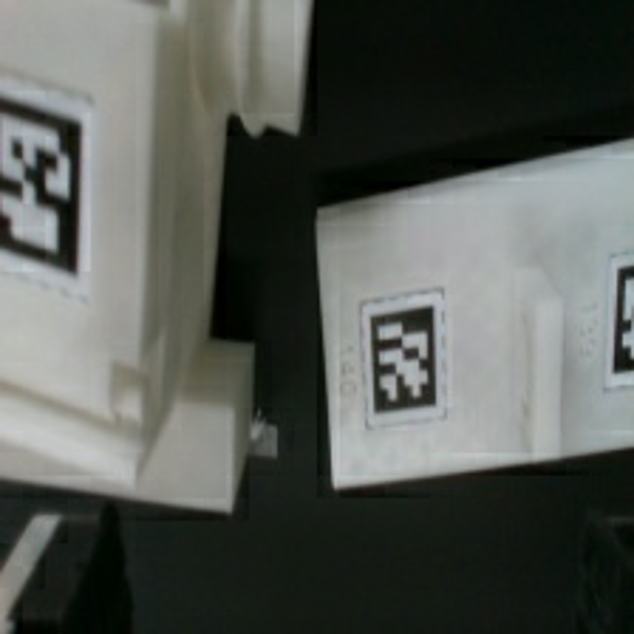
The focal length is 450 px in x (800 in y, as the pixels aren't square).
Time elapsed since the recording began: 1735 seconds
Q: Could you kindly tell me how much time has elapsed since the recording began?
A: 1735 seconds
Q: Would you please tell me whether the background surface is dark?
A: Yes, the background surface is dark.
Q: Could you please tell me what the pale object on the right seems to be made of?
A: Probably plastic
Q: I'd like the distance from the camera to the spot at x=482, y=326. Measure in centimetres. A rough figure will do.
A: 14 centimetres
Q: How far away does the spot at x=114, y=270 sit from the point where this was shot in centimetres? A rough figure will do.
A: 10 centimetres
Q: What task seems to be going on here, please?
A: Possibly handling or assembling pale parts
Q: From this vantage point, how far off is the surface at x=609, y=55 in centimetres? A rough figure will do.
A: 13 centimetres
